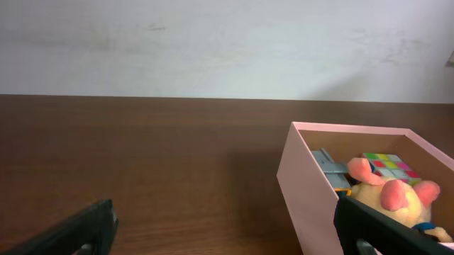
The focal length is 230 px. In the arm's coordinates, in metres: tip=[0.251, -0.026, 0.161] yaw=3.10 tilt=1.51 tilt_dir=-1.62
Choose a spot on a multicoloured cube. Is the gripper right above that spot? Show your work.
Multicoloured cube: pixel (388, 166)
Where the gripper would land: below the picture
Offset right in the picture ≈ 0.247 m
Offset up in the picture ≈ 0.196 m
Picture right, in the arm's axes = (cos(yaw), sin(yaw)) = (cos(3.10), sin(3.10)) = (-0.999, 0.042)
Picture up, in the arm's axes = (-sin(yaw), cos(yaw)) = (-0.042, -0.999)
Move = offset right × picture right + offset up × picture up = 0.247 × (-0.999, 0.042) + 0.196 × (-0.042, -0.999) = (-0.255, -0.185) m
Goal = tip + move = (0.251, -0.026) + (-0.255, -0.185) = (-0.004, -0.211) m
Length of the move = √((-0.255)² + (-0.185)²) = 0.315 m
Lined up (within 0.02 m)? 0.315 ≥ 0.02, so no
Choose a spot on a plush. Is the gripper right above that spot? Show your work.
Plush: pixel (402, 201)
Where the gripper would land: below the picture
Offset right in the picture ≈ 0.182 m
Offset up in the picture ≈ 0.094 m
Picture right, in the arm's axes = (cos(yaw), sin(yaw)) = (cos(3.10), sin(3.10)) = (-0.999, 0.042)
Picture up, in the arm's axes = (-sin(yaw), cos(yaw)) = (-0.042, -0.999)
Move = offset right × picture right + offset up × picture up = 0.182 × (-0.999, 0.042) + 0.094 × (-0.042, -0.999) = (-0.186, -0.086) m
Goal = tip + move = (0.251, -0.026) + (-0.186, -0.086) = (0.065, -0.112) m
Length of the move = √((-0.186)² + (-0.086)²) = 0.205 m
Lined up (within 0.02 m)? 0.205 ≥ 0.02, so no
